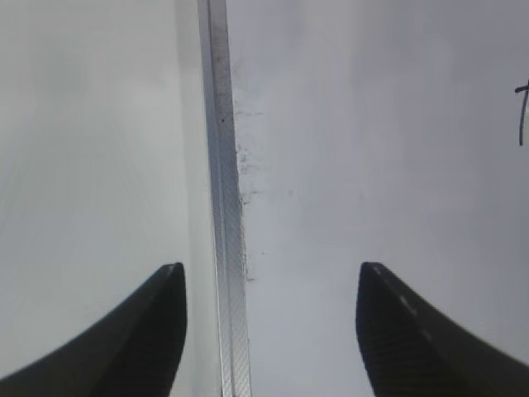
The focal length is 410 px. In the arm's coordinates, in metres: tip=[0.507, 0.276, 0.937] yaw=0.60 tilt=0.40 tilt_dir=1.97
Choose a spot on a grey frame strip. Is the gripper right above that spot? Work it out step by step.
Grey frame strip: pixel (230, 272)
Spot straight below the gripper: (251, 240)
Error right in the image ≈ -0.014 m
Error up in the image ≈ -0.020 m
Image right, in the arm's axes = (cos(yaw), sin(yaw)) = (cos(0.60), sin(0.60)) = (0.825, 0.565)
Image up, in the arm's axes = (-sin(yaw), cos(yaw)) = (-0.565, 0.825)
Move = error right * image right + error up * image up = -0.014 * (0.825, 0.565) + (-0.020) * (-0.565, 0.825) = (0.000, -0.024) m
Target = tip + move = (0.507, 0.276) + (0.000, -0.024) = (0.507, 0.252) m
Distance to move = sqrt(0.000^2 + (-0.024)^2) = 0.024 m
Lined up (within 0.02 m)? 0.024 >= 0.02, so no
